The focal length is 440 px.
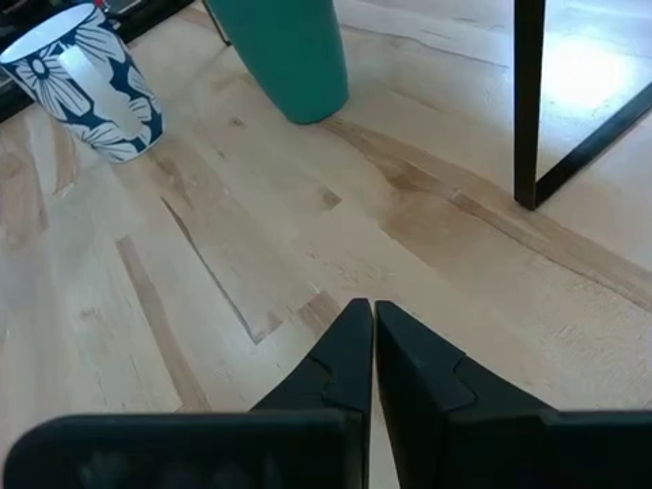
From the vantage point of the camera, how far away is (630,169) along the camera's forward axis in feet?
0.68

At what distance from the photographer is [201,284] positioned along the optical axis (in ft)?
0.86

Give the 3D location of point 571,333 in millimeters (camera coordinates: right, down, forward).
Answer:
(97, 35, 171)

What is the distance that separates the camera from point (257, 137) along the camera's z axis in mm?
344

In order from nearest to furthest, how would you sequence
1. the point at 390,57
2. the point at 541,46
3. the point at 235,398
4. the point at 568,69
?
the point at 541,46 → the point at 235,398 → the point at 568,69 → the point at 390,57

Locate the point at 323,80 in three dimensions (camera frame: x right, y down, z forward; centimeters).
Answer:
(-0.1, -11.2, 30.4)

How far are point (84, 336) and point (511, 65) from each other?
0.32 m

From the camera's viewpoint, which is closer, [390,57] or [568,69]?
[568,69]

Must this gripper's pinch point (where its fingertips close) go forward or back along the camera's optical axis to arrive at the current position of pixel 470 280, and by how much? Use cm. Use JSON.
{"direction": "forward", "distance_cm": 9.3}

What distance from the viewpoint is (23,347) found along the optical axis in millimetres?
285

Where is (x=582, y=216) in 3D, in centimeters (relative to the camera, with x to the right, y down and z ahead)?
(11.9, -1.3, 20.1)

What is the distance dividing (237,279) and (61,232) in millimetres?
191

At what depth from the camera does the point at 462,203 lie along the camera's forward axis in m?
0.23

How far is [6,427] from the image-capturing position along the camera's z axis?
0.810 ft

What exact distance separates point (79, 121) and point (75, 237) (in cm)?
9.2

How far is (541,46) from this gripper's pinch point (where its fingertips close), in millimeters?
111

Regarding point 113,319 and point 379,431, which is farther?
point 113,319

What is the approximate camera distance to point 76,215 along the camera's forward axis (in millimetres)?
366

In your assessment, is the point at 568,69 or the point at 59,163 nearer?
the point at 568,69

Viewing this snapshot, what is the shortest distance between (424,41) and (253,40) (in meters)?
0.15

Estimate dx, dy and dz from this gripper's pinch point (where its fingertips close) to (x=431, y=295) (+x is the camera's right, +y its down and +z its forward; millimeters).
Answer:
(35, 5, 96)

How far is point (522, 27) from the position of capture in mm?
144

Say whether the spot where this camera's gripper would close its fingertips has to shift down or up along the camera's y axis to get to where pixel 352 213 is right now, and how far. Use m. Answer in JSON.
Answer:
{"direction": "up", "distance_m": 0.036}

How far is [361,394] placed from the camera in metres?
0.06

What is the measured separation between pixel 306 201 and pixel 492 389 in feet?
0.72

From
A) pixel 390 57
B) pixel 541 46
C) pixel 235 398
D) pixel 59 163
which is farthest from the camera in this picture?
pixel 59 163

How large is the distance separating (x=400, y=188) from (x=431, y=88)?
95mm
